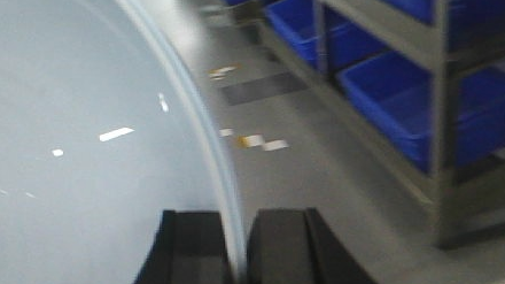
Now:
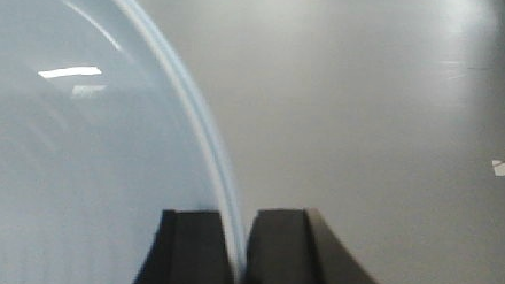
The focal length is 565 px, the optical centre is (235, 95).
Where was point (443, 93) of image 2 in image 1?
hidden
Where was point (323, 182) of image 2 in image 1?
[279, 159]
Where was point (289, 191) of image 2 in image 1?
[250, 168]
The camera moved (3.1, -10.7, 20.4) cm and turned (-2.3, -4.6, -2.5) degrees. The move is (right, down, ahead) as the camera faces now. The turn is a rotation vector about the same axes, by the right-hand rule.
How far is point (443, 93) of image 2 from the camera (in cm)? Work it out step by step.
In image 1: hidden, so can't triangulate
Depth by eye ≈ 197.2 cm
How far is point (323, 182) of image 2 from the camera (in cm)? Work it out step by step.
In image 1: (279, 159)
Lens distortion: small
Corrected for the turn = (279, 159) rotated by (2.3, 4.6, 2.5) degrees = (322, 139)
Parallax in y = 139 - 182 = -43 px
Pixels from centre = 139 - 95 = 44 px
Depth = (focal length × move down - pixels from centre × move ahead) / parallax = (565 × (-10.7) - 44 × 20.4) / (-43) = (-6045.5 - 897.6) / (-43) = -6943.1 / (-43) = 161.5 cm
